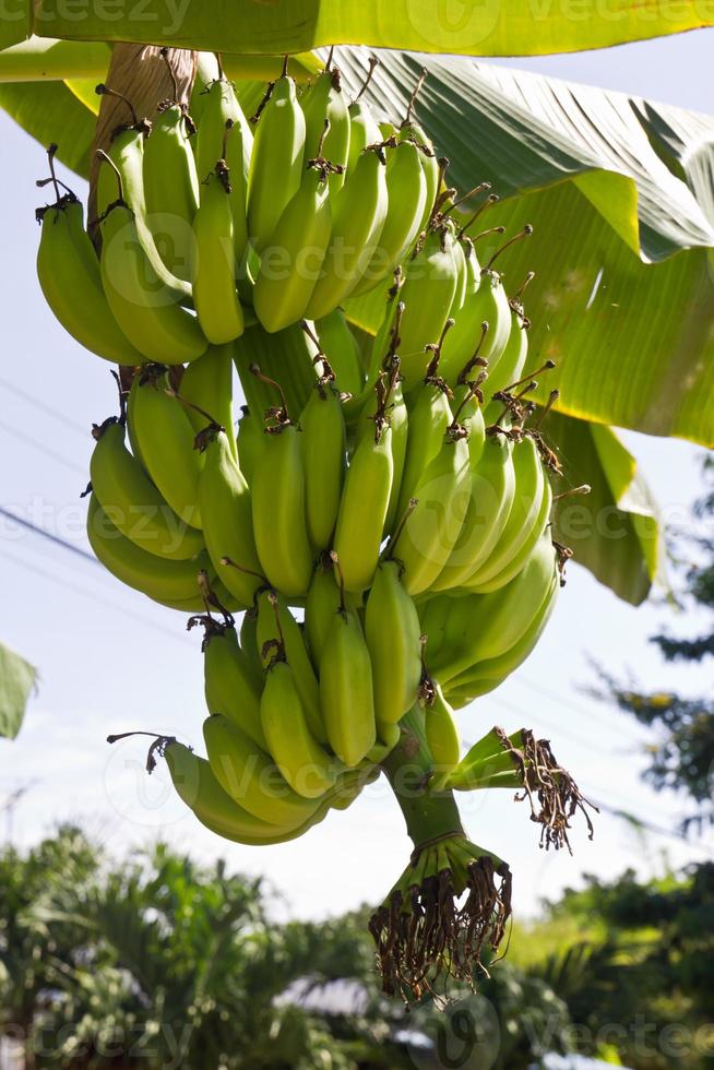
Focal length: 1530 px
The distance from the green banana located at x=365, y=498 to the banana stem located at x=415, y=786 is nineteen centimetres.
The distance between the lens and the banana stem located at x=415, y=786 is one hundred one centimetres.
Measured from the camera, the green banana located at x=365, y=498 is ninety-nine centimetres away.
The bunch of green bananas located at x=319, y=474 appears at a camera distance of one hundred two centimetres.
